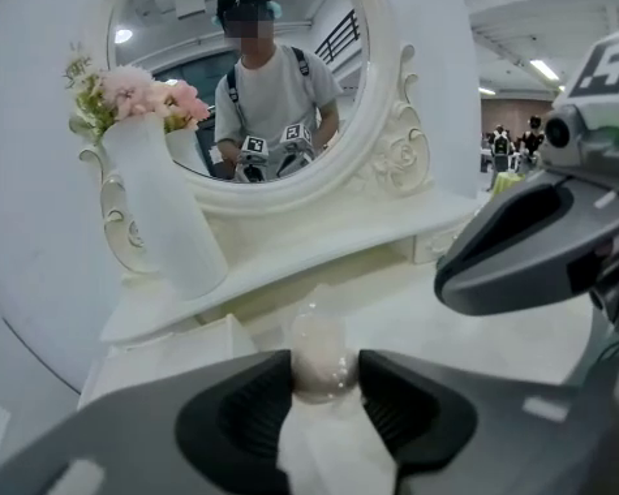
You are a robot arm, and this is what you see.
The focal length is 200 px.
the white vase near (160,215) distance from viewpoint: 0.208 metres
measured depth of point (394,276): 0.338 metres
camera distance difference point (352,302) vs point (334,338): 0.207 metres
point (334,233) z-depth: 0.334 metres
depth of point (426,258): 0.340 metres
point (450,263) z-depth: 0.095 metres
